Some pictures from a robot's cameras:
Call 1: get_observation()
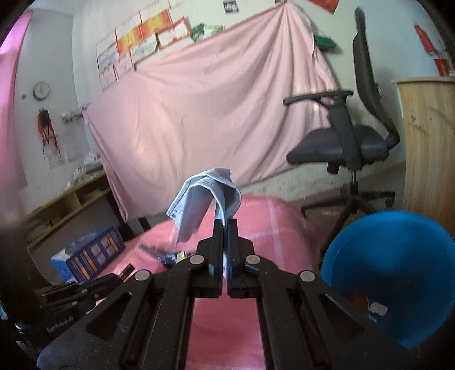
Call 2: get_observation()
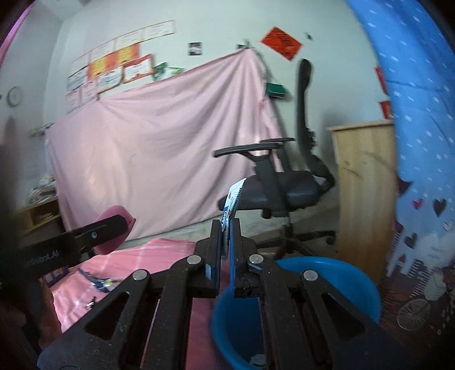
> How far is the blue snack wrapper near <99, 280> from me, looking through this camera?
24.7 cm
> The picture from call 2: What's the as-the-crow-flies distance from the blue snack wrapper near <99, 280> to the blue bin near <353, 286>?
49.1 cm
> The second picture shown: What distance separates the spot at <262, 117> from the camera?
115.2 cm
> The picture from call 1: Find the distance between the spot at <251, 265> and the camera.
7.3 cm
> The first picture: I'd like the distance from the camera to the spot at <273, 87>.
96.7 cm
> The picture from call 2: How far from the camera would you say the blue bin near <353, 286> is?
20.4 cm
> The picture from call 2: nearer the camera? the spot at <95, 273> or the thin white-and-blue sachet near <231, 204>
the thin white-and-blue sachet near <231, 204>
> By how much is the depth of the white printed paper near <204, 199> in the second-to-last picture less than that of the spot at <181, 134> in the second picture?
101.6 cm
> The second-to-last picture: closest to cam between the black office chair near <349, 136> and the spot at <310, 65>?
the black office chair near <349, 136>
